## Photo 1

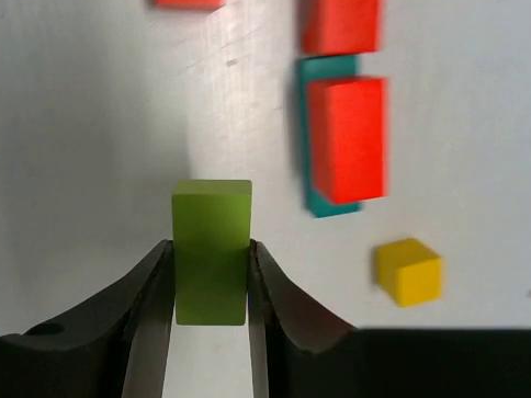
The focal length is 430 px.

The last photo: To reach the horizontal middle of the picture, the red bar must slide left.
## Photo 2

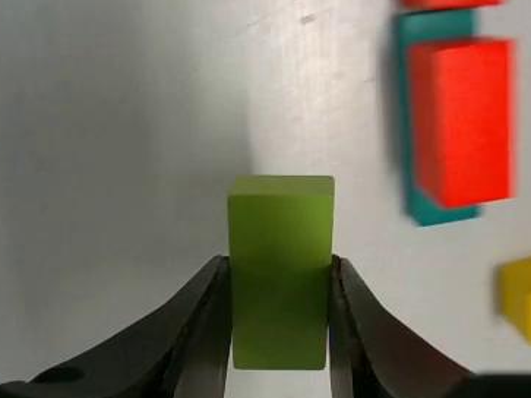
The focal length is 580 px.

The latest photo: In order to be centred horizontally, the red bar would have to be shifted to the left.
